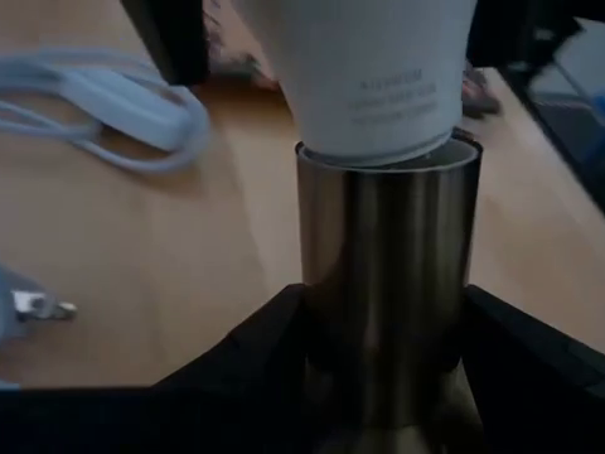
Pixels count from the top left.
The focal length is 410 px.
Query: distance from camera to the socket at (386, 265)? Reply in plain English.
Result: 7.5 cm or so.
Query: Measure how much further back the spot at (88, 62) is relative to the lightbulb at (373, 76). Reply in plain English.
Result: The spot at (88, 62) sits 16.8 cm further back.
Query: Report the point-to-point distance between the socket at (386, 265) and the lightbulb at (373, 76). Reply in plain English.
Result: Just about 3.3 cm.
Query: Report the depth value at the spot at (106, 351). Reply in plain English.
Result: I'd say 15.7 cm.
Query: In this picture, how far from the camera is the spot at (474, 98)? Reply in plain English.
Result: Roughly 27.6 cm.
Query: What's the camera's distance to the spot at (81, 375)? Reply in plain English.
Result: About 15.0 cm from the camera.
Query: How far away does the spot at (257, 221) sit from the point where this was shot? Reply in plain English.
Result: That's 20.4 cm.
